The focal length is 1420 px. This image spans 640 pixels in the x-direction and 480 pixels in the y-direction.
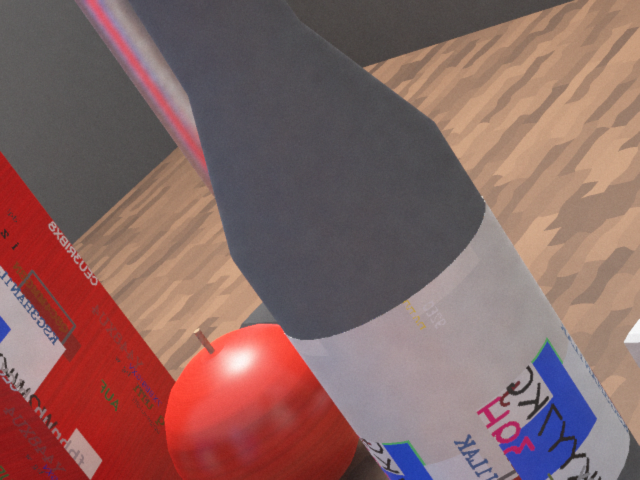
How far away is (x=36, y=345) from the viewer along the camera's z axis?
0.524 meters

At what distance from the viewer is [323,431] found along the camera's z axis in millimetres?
495

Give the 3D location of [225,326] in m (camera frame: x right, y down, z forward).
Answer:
(-0.049, 0.044, 0.729)

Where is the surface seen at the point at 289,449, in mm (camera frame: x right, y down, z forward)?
(-11, 72, 489)

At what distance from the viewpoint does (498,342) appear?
0.338 m

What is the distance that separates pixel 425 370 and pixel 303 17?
27.52 inches

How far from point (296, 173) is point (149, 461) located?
259 mm

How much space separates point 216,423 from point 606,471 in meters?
0.173

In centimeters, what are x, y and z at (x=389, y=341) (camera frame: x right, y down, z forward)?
(1.6, 2.4, 33.2)

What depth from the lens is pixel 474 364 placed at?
1.101 feet

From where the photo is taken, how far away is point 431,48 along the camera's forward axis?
3.093ft

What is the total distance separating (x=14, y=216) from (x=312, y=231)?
24.5 cm

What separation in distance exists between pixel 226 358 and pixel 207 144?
0.182 meters

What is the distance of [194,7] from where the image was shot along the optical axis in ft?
1.039

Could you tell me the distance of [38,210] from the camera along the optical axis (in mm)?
551

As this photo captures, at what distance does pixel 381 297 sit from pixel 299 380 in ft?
0.568

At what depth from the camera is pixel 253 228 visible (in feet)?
1.083

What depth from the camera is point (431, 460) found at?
0.346 m
